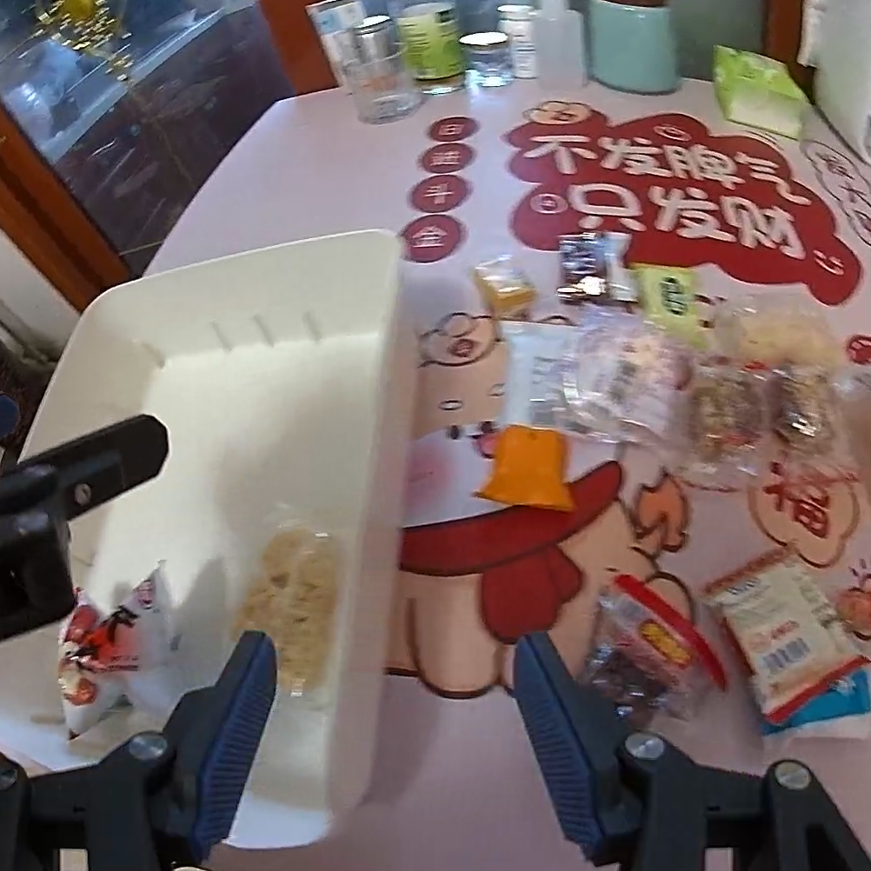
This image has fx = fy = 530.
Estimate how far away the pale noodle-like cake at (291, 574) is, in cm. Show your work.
Real span ≈ 7.6 cm
Opposite edges: (280, 668), (297, 524)
Span in pixels = √((297 − 280)² + (668 − 524)²) = 145 px
Depth = focal length × real span ÷ span in pixels = 530 × 7.6 ÷ 145 = 27.8 cm
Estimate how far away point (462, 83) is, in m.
0.499
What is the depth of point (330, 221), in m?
0.431
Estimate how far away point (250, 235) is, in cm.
45.4
